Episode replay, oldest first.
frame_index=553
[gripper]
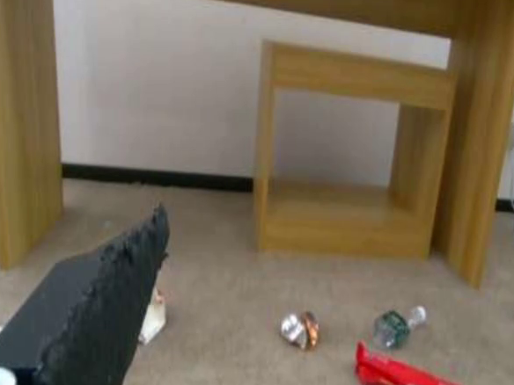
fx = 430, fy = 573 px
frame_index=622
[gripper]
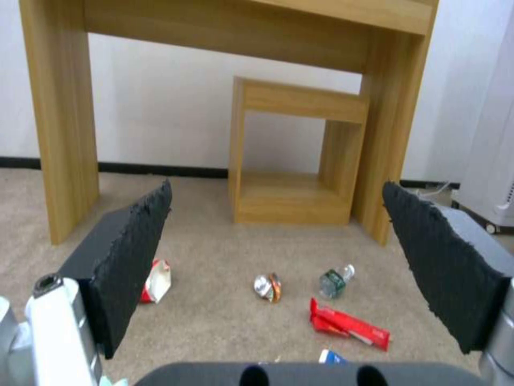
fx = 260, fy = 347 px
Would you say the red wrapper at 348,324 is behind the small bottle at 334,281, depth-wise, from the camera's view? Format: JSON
{"value": false}
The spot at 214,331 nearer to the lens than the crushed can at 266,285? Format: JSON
{"value": true}
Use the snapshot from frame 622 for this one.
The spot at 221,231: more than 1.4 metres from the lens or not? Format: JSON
{"value": false}
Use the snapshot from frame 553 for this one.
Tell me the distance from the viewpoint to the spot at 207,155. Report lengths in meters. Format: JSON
{"value_m": 1.718}
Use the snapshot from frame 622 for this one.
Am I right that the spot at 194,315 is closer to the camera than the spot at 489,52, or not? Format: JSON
{"value": true}
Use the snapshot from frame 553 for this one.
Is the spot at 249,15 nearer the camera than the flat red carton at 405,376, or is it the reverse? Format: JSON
{"value": "flat red carton at 405,376"}
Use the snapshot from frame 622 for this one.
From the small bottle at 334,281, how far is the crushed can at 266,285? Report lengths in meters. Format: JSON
{"value_m": 0.222}
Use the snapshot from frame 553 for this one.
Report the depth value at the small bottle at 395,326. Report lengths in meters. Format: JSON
{"value_m": 0.932}
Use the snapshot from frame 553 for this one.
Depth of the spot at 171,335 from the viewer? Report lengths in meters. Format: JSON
{"value_m": 0.933}
